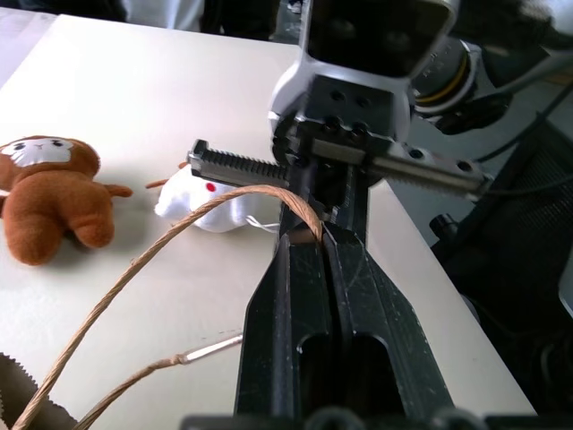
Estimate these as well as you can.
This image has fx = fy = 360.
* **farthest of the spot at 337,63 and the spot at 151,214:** the spot at 151,214
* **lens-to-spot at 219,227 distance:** 24.9cm
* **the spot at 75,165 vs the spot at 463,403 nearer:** the spot at 463,403
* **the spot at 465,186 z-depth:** 13.2cm
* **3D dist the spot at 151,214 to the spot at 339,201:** 18.2cm
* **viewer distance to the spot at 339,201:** 12.8cm
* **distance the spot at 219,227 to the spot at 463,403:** 18.5cm
